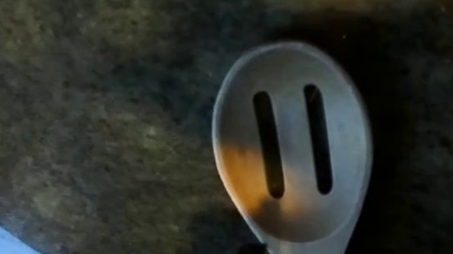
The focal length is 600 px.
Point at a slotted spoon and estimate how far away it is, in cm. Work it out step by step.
Position in the image: (291, 127)
Endpoints: (227, 191), (360, 210)
Size in pixels = √((360 - 227)² + (210 - 191)²) = 134 px
Physical size ≈ 4.9 cm
Distance from the camera = focal length · physical size / size in pixels = 600 · 4.9 / 134 = 21.9 cm
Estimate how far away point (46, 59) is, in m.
0.22
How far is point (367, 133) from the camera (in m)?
0.21
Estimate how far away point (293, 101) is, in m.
0.21
